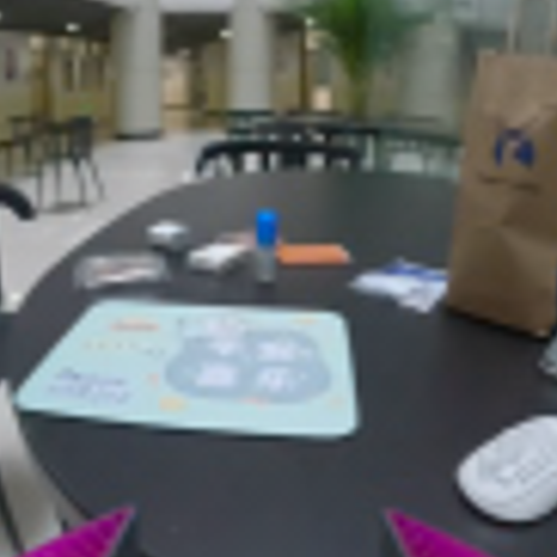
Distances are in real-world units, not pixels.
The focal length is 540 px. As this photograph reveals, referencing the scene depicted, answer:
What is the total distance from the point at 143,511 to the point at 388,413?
7.71 inches

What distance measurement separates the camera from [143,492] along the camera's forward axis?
0.294 m

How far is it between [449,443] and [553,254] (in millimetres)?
259

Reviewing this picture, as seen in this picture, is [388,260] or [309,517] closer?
[309,517]

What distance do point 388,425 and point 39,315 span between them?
381 mm

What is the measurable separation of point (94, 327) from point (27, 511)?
101.8 centimetres

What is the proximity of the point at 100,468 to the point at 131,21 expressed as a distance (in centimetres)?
768.2

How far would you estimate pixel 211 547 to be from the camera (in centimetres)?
25.6

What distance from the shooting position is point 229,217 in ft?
3.142

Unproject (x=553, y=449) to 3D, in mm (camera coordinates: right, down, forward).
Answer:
(171, 101, 286)

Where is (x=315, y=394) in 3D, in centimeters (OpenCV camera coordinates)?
(2.9, 9.0, 41.0)

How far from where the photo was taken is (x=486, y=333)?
52.5 centimetres

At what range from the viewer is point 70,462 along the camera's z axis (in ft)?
1.038

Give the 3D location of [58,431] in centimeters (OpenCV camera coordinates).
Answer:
(-15.7, 10.7, 34.8)

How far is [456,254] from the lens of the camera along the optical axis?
1.836 feet

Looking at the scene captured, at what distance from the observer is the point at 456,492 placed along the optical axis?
30.0 cm

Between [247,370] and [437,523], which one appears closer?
[437,523]

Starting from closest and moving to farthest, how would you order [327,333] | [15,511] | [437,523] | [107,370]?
[437,523] → [107,370] → [327,333] → [15,511]

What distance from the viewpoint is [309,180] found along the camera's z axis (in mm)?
1365

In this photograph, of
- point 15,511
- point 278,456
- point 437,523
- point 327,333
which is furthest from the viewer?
point 15,511

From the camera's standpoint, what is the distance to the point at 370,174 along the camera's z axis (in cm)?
153.7

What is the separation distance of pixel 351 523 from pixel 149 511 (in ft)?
0.379

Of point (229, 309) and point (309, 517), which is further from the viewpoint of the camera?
point (229, 309)
